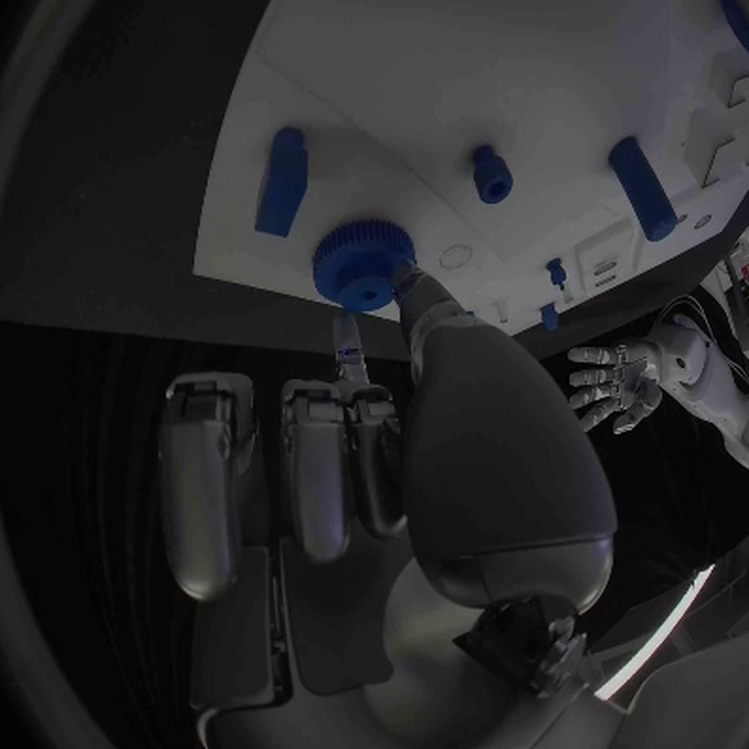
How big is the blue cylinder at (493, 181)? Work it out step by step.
Physical span ≈ 1.8 cm
Opposite edges: (493, 149), (493, 202)
Span in pixels = 202 - 149 = 53 px
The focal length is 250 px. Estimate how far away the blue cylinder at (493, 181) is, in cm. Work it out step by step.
Distance = focal length · physical span / span in pixels = 250 · 1.8 / 53 = 8.5 cm
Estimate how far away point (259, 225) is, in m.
0.08
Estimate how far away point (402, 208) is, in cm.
12.5
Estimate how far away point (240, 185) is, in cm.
8.9
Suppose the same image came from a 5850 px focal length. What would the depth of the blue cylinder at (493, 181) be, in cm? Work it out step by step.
Distance = focal length · physical span / span in pixels = 5850 · 1.8 / 53 = 198.7 cm
